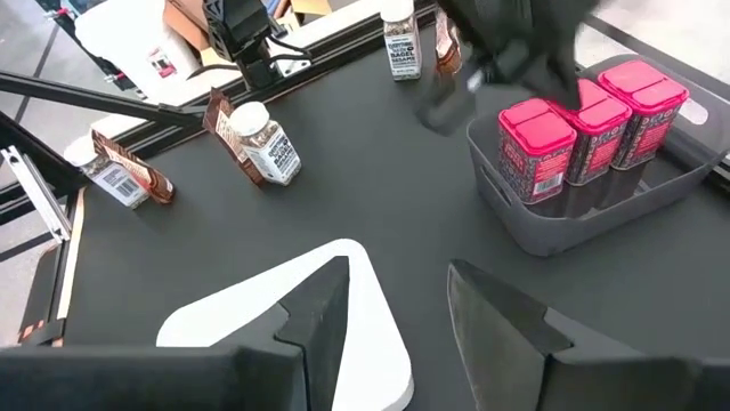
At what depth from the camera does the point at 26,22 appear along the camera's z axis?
3.977 metres

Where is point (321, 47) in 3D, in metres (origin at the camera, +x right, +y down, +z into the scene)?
(-0.081, -0.281, 0.648)

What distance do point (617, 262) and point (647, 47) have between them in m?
1.827

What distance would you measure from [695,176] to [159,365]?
40.4 centimetres

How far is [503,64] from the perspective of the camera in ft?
0.834

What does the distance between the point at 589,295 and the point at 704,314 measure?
8.2cm

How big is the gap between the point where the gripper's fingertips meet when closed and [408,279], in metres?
0.278

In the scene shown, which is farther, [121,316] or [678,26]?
[678,26]

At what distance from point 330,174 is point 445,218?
0.551 ft

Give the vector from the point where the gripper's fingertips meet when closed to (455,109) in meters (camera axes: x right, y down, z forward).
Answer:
(0.051, -0.087, 0.147)

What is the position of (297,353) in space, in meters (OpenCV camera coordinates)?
(-0.010, 0.022, 0.055)

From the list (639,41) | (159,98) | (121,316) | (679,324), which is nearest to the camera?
(679,324)

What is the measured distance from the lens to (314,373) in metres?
0.063

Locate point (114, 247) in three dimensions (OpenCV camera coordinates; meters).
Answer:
(-0.353, 0.056, 0.512)

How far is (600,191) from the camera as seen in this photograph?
380 mm

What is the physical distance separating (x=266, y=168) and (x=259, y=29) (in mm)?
230

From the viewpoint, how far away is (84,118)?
7.944ft

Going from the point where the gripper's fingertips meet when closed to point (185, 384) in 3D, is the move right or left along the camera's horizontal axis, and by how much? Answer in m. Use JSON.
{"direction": "left", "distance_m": 0.028}

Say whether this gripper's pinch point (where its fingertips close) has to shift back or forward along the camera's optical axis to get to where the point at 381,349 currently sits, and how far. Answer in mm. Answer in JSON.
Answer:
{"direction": "forward", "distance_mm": 160}

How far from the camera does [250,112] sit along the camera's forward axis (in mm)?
428

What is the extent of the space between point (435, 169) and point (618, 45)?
1808mm

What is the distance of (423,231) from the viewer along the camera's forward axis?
1.335 feet

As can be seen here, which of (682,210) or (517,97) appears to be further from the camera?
(517,97)

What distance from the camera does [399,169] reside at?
466 mm

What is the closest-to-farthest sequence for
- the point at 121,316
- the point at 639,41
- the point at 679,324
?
1. the point at 679,324
2. the point at 121,316
3. the point at 639,41

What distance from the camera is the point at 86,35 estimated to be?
1.936 meters

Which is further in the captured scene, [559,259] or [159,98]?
[159,98]
